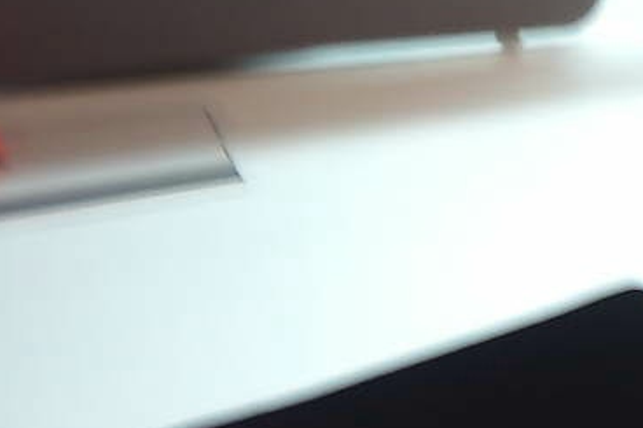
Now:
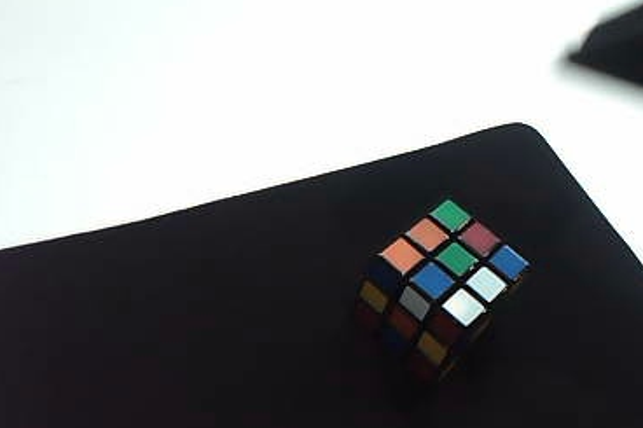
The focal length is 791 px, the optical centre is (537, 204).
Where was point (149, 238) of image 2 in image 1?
[318, 414]
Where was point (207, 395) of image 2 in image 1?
out of view
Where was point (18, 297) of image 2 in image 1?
out of view
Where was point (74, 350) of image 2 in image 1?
out of view
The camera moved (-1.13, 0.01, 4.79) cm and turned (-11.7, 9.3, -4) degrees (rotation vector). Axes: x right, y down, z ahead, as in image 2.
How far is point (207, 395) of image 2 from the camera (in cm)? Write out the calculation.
In image 1: out of view, so can't triangulate
Depth by eye ≈ 35.9 cm
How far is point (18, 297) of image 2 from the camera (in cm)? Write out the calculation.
In image 1: out of view, so can't triangulate
Depth by eye ≈ 35.5 cm
